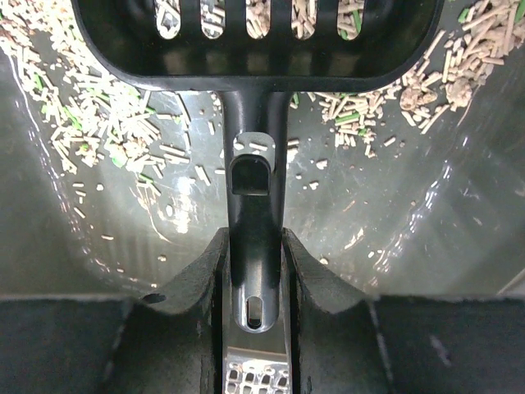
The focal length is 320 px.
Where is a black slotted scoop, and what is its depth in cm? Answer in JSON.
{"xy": [256, 75], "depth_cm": 9.4}
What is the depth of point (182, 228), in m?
0.214
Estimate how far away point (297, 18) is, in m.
0.126
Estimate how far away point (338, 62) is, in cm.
10.2
